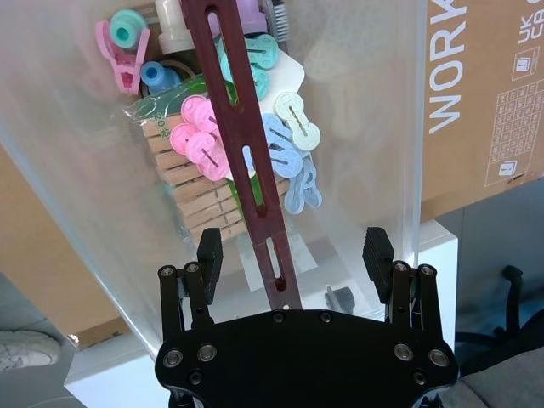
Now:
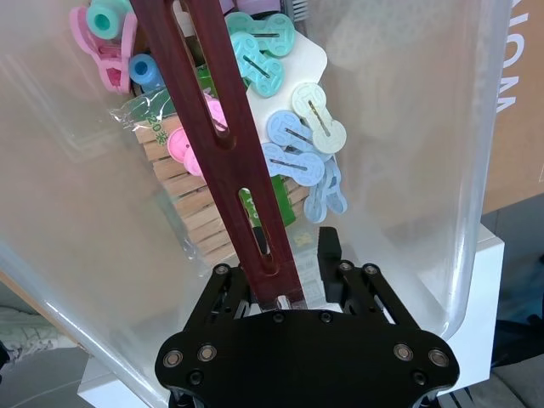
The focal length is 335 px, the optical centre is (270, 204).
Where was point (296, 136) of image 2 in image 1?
[278, 135]
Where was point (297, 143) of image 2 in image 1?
[280, 141]
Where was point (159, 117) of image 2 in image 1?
[164, 115]
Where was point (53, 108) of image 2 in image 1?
[71, 105]
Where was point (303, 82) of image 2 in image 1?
[284, 91]
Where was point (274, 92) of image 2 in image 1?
[261, 97]
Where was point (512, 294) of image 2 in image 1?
[478, 308]
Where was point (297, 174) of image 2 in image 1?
[280, 167]
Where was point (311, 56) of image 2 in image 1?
[291, 70]
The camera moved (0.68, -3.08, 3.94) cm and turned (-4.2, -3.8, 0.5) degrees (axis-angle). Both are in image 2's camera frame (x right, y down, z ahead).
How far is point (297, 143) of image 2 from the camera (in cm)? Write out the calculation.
Same point in image 1: (280, 141)
Lens distortion: small
Without the rotation = (280, 141) rotated by (4.2, 3.8, -0.5) degrees = (302, 115)
Disparity in y = 115 − 143 = -28 px
Pixels from centre = 115 − 204 = -89 px
Depth = (focal length × move down − pixels from centre × move ahead) / disparity = (335 × (-3.08) − (-89) × 3.94) / (-28) = (-1031.8 − (-350.66)) / (-28) = -681.14 / (-28) = 24.3 cm
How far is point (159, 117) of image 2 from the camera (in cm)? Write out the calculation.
Same point in image 1: (164, 115)
Lens distortion: small
Without the rotation = (164, 115) rotated by (4.2, 3.8, -0.5) degrees = (185, 91)
Disparity in x = 185 − 159 = 26 px
Pixels from centre = 185 − 270 = -85 px
Depth = (focal length × move right − pixels from centre × move ahead) / disparity = (335 × 0.68 − (-85) × 3.94) / 26 = (227.8 − (-334.9)) / 26 = 562.7 / 26 = 21.6 cm
